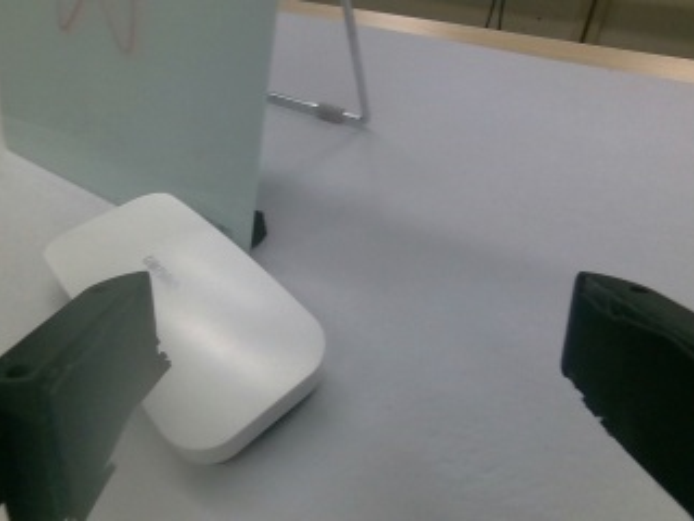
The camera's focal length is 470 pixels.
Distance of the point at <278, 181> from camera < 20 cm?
no
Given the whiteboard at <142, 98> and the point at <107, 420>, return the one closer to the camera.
The point at <107, 420> is closest.
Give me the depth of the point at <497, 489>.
It's roughly 14.8 cm from the lens.
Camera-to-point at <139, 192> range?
Looks like 23.9 cm.
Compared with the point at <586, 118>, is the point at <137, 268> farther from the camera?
no
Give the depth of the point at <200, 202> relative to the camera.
Around 21.8 cm.
